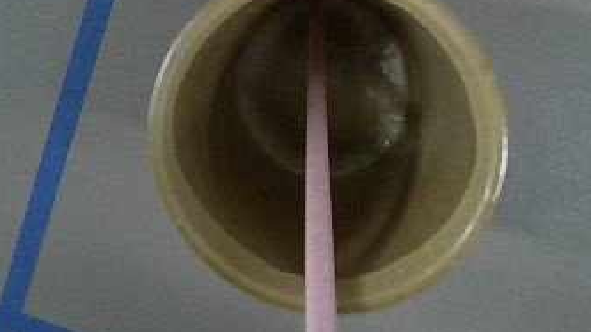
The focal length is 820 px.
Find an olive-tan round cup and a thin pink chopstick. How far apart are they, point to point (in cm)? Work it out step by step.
Olive-tan round cup: pixel (196, 167), depth ~ 21.0 cm
Thin pink chopstick: pixel (316, 249), depth ~ 19.6 cm
Difference across the image ~ 3.4 cm
Depth difference = 21.0 - 19.6 = 1.4 cm
Distance = sqrt(difference across the image**2 + depth difference**2) = sqrt(3.4**2 + 1.4**2) = 3.7 cm
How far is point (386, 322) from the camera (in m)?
0.32
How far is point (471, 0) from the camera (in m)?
0.30
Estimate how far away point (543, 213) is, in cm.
31.0
